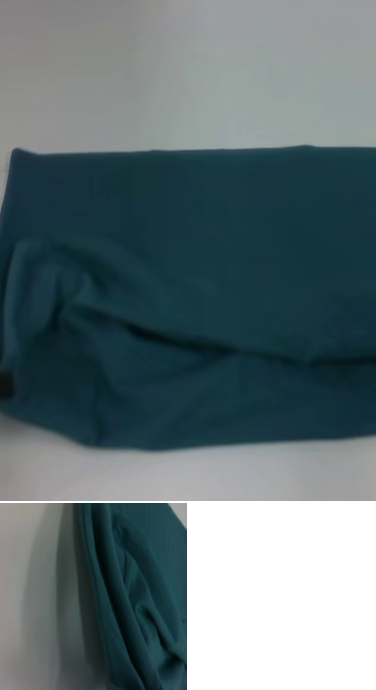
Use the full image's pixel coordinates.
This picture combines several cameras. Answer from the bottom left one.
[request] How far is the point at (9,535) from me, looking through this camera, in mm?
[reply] 183
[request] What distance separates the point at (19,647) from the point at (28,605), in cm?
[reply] 3.2
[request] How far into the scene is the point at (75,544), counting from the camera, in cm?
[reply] 23.9
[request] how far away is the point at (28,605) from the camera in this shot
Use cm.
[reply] 18.6
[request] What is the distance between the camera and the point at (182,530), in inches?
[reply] 20.9
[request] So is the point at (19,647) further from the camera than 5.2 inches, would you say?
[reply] yep
